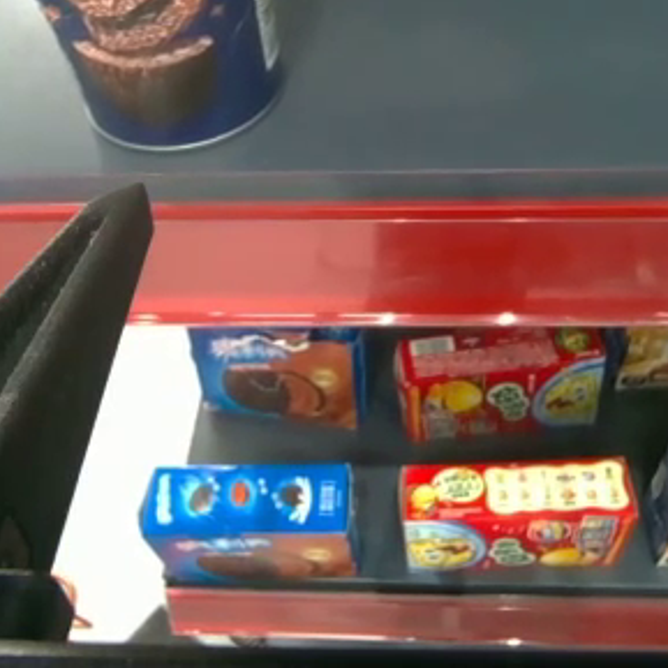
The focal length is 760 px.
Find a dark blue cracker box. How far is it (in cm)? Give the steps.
Location: (241, 521)
Edge pixels: (139, 523), (352, 523)
Span in pixels = 352 - 139 = 213 px
True span: about 13.6 cm
Depth = focal length * true span / span in pixels = 760 * 13.6 / 213 = 48.5 cm
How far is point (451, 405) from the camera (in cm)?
56.3
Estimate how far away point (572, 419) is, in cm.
58.2
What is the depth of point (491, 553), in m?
0.502
